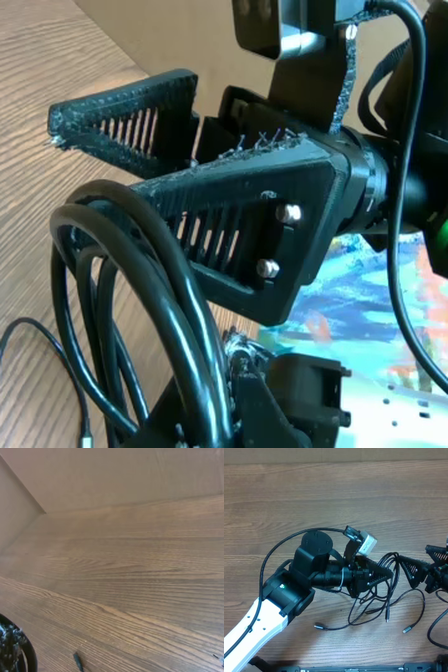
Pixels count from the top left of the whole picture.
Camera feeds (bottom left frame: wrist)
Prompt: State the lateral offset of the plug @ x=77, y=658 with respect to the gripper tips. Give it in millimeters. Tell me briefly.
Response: The lateral offset of the plug @ x=77, y=658 from the gripper fingertips is 93mm left.

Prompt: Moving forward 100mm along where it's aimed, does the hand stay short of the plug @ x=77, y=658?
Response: Yep.

